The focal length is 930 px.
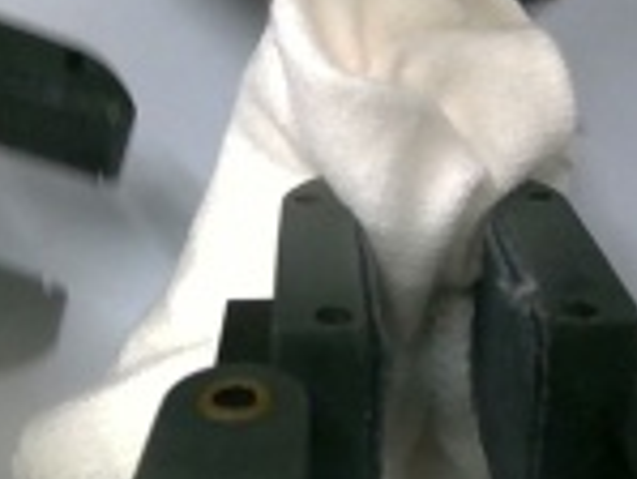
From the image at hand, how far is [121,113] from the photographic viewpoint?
0.133 metres

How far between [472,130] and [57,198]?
12.2 centimetres

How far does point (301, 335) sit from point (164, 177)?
0.360 ft

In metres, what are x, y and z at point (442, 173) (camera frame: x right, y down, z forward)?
(0.011, -0.006, 0.082)

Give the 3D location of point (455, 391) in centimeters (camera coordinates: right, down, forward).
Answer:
(1.3, 1.4, 8.8)

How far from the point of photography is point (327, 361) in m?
0.069

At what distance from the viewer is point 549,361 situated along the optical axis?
68mm

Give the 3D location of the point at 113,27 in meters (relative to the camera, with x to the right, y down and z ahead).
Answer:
(-0.043, -0.045, 0.195)

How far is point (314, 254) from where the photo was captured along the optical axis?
0.261 ft

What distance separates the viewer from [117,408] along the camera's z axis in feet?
0.327

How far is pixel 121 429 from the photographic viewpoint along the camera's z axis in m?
0.098

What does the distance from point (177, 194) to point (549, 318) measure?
0.113 m

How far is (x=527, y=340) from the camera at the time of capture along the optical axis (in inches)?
2.74

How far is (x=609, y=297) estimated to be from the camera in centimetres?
7.0

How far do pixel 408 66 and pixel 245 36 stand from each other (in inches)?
3.65

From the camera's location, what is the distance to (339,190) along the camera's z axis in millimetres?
88

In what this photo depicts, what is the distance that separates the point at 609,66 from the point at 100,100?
7.3cm
